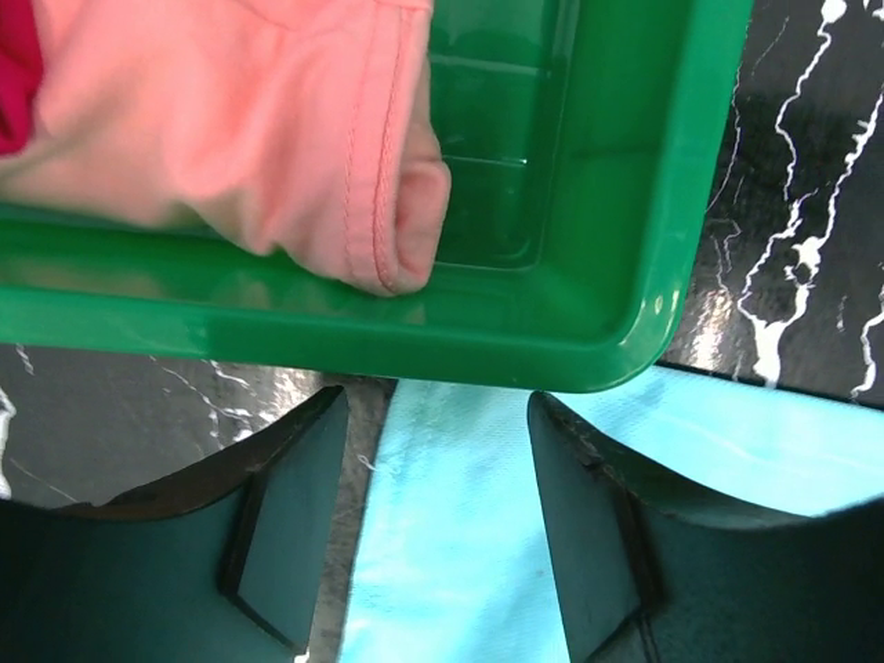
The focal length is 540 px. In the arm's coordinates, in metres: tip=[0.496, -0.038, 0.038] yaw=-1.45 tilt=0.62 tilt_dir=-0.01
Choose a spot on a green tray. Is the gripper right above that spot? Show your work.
Green tray: pixel (678, 247)
Where the gripper would land: (431, 379)
Gap right in the picture ≈ 0.043 m
Gap up in the picture ≈ 0.047 m
Picture right, in the arm's axes = (cos(yaw), sin(yaw)) = (cos(-1.45), sin(-1.45)) = (0.121, -0.993)
Picture up, in the arm's axes = (-sin(yaw), cos(yaw)) = (0.993, 0.121)
Move = gap right × picture right + gap up × picture up = 0.043 × (0.121, -0.993) + 0.047 × (0.993, 0.121) = (0.052, -0.037) m
Goal = tip + move = (0.496, -0.038) + (0.052, -0.037) = (0.548, -0.075) m
Distance to move = √(0.052² + (-0.037)²) = 0.064 m
Lined up (within 0.02 m)? 0.064 ≥ 0.02, so no
